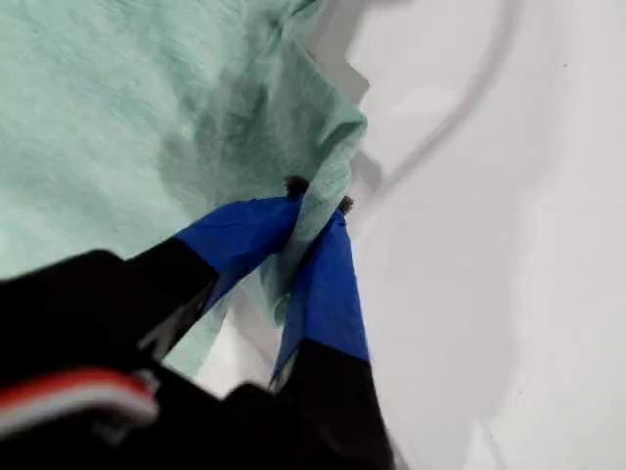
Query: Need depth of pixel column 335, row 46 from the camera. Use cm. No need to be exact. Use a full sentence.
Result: The distance between the lens and pixel column 335, row 46 is 22 centimetres.
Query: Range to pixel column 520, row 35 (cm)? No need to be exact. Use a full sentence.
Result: In camera coordinates, pixel column 520, row 35 has a depth of 20 centimetres.
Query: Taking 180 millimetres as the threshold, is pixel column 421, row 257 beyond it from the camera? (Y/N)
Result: Y
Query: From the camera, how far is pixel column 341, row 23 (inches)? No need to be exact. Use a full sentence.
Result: Measured from the camera, pixel column 341, row 23 is 8 inches away.
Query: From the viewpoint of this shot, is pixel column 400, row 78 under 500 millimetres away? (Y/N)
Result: Y
